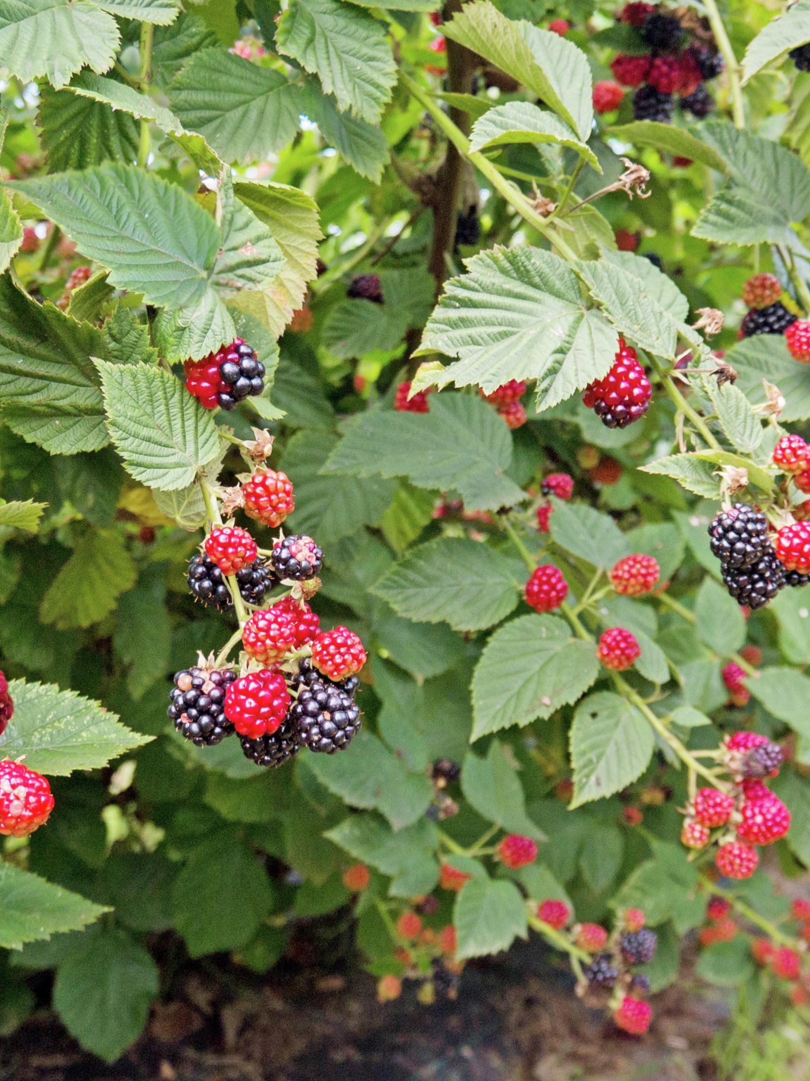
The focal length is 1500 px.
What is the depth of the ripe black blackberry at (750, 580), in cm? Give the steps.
Endpoints: (728, 590), (787, 572)
Physical size ~ 1.9 cm
Size in the image = sqrt((787 - 728)**2 + (590 - 572)**2) = 62 px
Depth = focal length * physical size / size in the image = 1500 * 1.9 / 62 = 46.0 cm
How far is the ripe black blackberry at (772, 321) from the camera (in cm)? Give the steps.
Endpoints: (741, 323), (798, 318)
Physical size ~ 2.2 cm
Size in the image = sqrt((798 - 741)**2 + (323 - 318)**2) = 57 px
Depth = focal length * physical size / size in the image = 1500 * 2.2 / 57 = 57.9 cm
